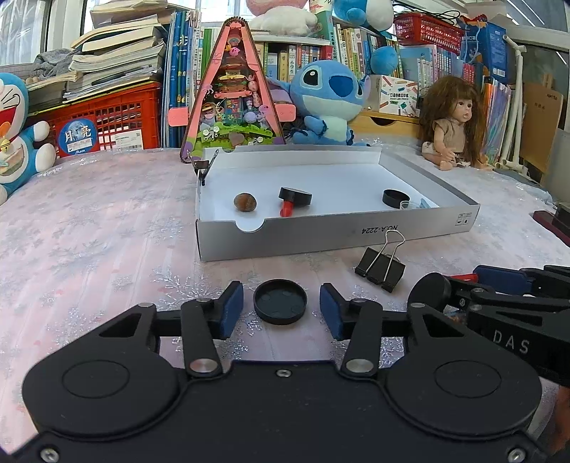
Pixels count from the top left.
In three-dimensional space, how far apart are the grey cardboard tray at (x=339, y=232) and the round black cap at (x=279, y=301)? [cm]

7.7cm

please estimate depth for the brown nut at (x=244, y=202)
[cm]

25.9cm

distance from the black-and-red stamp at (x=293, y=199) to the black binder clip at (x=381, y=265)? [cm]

11.5cm

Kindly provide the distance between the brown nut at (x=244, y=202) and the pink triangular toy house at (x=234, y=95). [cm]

24.8cm

